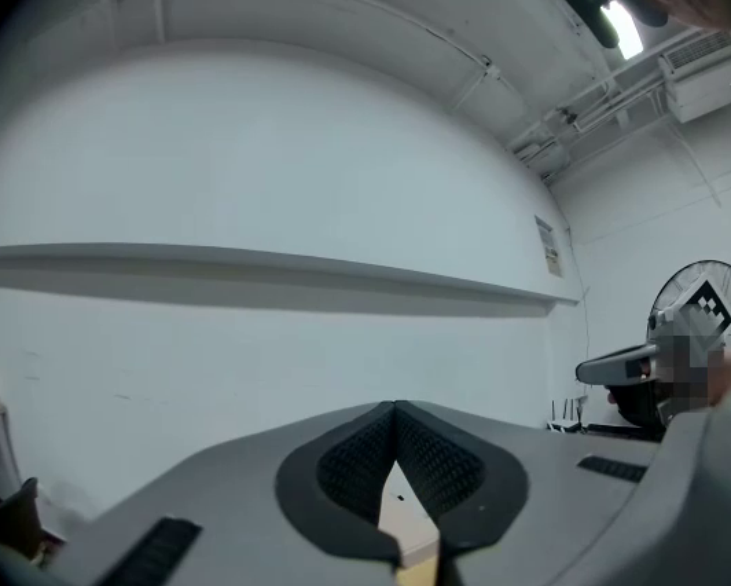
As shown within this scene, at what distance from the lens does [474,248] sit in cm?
97.5

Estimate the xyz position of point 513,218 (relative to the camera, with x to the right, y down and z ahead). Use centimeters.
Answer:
(106.4, -56.7, 124.9)

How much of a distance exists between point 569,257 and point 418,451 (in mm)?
2806

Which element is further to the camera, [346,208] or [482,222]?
[482,222]

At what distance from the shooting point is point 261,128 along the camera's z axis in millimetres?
695

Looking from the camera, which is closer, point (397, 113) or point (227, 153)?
point (227, 153)

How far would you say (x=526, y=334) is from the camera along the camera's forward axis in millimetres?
1269

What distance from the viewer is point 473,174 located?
1167mm

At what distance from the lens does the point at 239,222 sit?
601mm

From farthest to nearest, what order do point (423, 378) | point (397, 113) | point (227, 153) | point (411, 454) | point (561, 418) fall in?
1. point (561, 418)
2. point (397, 113)
3. point (423, 378)
4. point (227, 153)
5. point (411, 454)

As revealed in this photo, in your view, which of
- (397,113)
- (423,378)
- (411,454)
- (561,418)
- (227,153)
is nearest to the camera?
(411,454)

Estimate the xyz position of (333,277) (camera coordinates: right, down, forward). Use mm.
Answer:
(-132, -65, 845)

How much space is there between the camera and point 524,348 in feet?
4.013

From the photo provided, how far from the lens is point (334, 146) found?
79.8 centimetres

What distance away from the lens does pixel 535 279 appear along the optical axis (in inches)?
46.95

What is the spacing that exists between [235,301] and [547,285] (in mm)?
1972

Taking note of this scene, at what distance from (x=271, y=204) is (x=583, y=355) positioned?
300.8cm

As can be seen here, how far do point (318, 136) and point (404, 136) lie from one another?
50.3 centimetres

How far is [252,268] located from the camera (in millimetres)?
739

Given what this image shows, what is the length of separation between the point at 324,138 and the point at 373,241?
20.75 inches

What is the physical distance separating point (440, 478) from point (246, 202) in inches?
31.18

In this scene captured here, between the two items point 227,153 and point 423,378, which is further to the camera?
point 423,378

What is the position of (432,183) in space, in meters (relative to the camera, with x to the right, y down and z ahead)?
(0.331, -0.570, 0.968)
